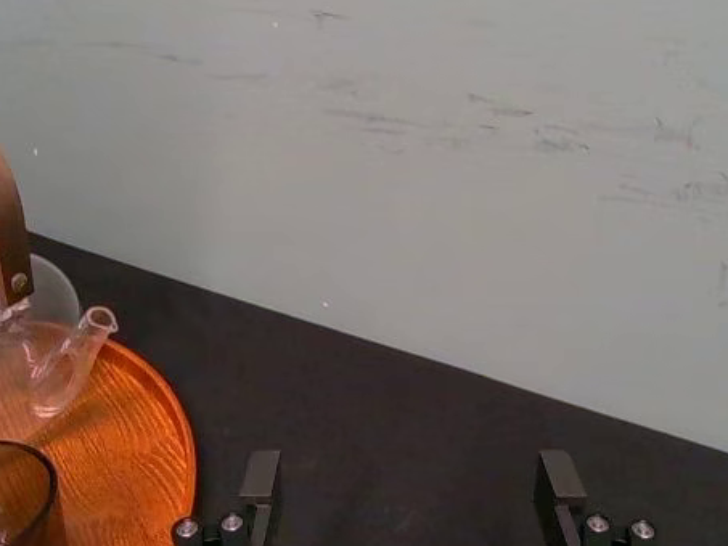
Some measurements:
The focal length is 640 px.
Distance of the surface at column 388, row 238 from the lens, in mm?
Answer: 447 mm
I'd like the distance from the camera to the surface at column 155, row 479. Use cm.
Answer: 32.9 cm
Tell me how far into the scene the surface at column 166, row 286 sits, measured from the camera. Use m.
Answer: 0.536 m
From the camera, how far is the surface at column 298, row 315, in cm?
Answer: 50.5 cm
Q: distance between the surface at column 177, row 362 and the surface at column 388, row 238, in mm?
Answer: 168 mm
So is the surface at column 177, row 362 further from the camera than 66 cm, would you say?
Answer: Nope
